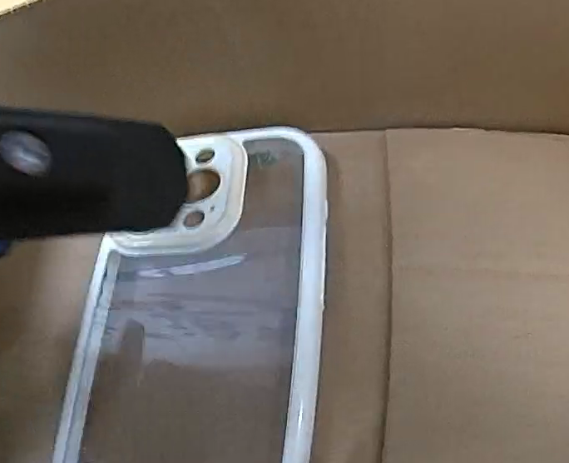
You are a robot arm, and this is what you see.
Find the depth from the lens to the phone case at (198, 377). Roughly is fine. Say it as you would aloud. fourteen centimetres
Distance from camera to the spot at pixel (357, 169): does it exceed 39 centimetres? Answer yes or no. no
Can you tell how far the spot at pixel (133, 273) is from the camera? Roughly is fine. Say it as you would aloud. seventeen centimetres
